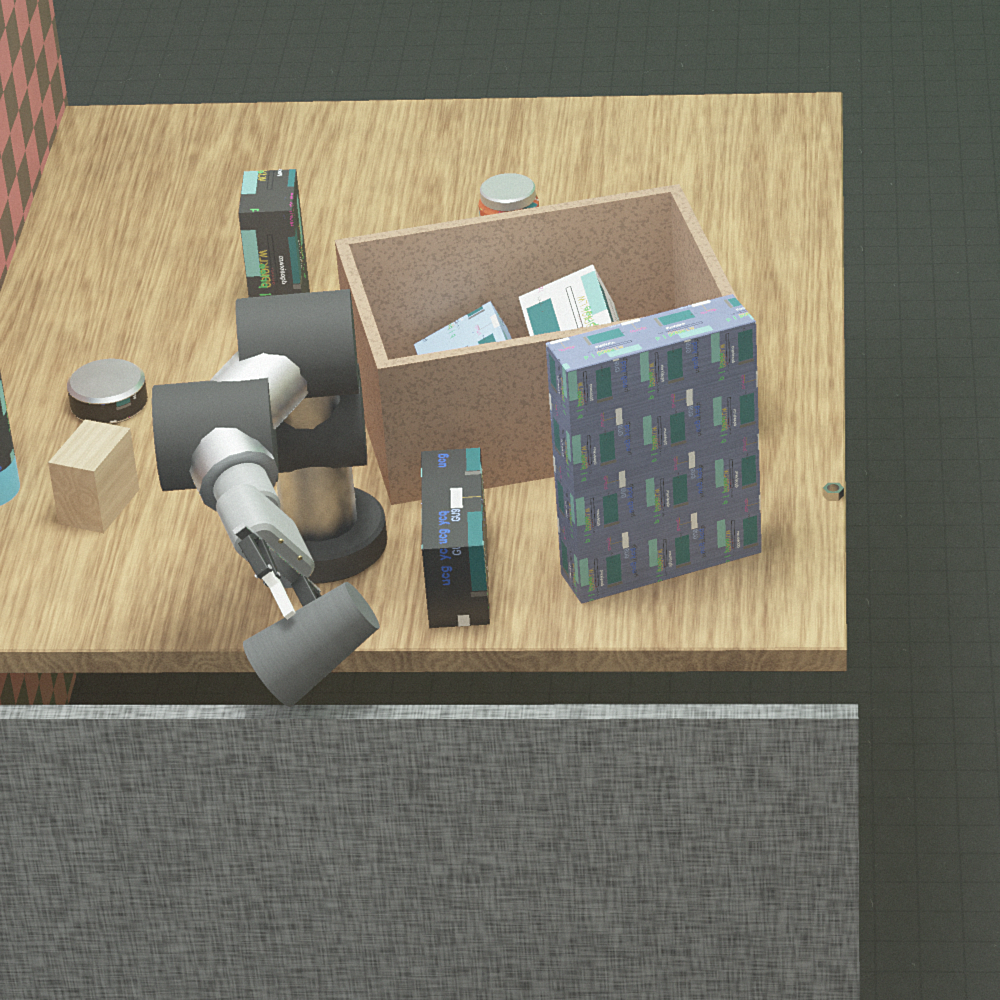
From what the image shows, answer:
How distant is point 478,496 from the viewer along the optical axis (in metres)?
3.48

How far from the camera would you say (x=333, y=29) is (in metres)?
5.79

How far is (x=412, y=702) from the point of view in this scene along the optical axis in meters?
4.34

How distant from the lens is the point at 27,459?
375.8 centimetres

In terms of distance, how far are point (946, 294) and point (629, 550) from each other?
1.66 m

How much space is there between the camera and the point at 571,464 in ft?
11.14

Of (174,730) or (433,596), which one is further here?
(433,596)

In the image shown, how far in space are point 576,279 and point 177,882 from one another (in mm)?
842

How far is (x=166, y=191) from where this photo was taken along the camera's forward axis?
420.1 centimetres

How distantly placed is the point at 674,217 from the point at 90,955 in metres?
1.03

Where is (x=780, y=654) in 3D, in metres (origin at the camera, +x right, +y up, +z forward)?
(0.273, -0.150, 3.417)

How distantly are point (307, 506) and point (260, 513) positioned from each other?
297 millimetres

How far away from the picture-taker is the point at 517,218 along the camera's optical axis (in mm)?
3775

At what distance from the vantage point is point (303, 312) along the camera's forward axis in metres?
3.37

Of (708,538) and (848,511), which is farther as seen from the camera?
(848,511)

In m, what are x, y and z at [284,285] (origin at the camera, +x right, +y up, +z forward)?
(-0.238, 0.237, 3.888)

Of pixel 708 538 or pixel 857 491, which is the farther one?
pixel 857 491
